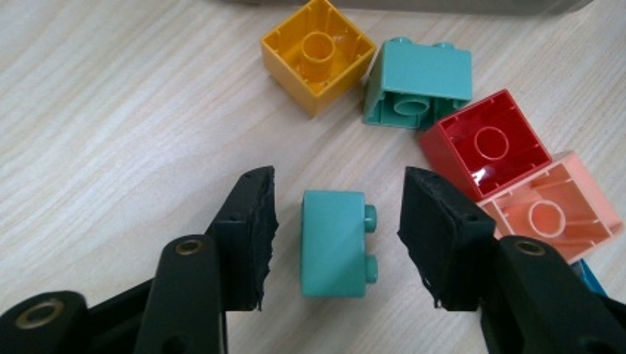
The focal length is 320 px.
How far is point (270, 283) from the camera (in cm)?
12.3
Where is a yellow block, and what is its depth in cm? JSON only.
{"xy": [318, 52], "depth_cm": 12.8}
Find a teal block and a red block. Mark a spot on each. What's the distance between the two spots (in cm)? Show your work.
Teal block: pixel (334, 244), depth ≈ 11.1 cm
Red block: pixel (487, 145), depth ≈ 12.1 cm
Gap across the image ≈ 6.9 cm
Depth gap = 12.1 - 11.1 = 1.0 cm
Straight-line distance = √(gap across the image² + depth gap²) = √(6.9² + 1.0²) = 7.0 cm
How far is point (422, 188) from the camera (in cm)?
8.6
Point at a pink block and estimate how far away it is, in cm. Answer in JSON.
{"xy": [549, 214], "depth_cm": 11.4}
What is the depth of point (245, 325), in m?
0.120
